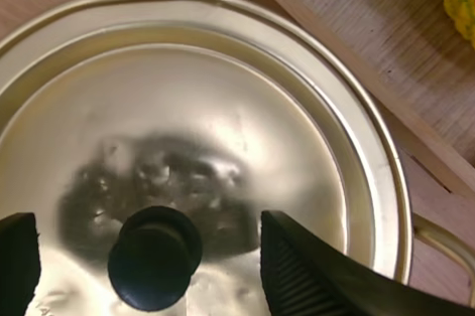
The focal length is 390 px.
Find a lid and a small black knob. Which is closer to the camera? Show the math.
Lid: pixel (187, 101), depth ≈ 13.5 cm
Small black knob: pixel (155, 256), depth ≈ 10.8 cm
Comparison: 10.8 < 13.5
Answer: small black knob
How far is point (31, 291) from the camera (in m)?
0.114
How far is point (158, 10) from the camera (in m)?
0.130
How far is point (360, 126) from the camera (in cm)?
13.3
